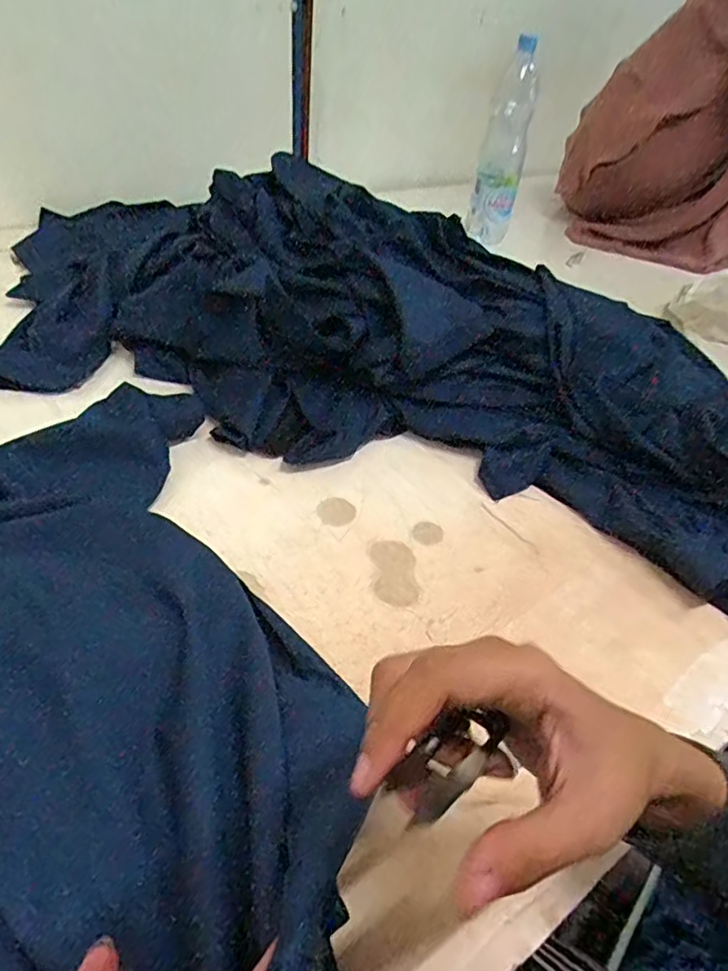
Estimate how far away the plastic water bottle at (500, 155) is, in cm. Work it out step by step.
Opposite edges: (530, 33), (482, 246)
Physical size ≈ 40.4 cm
Apparent size = √((530 − 482)² + (246 − 33)²) = 218 px
Focal length ≈ 610 px
Distance from the camera = focal length × physical size ÷ apparent size = 610 × 40.4 ÷ 218 = 113.0 cm
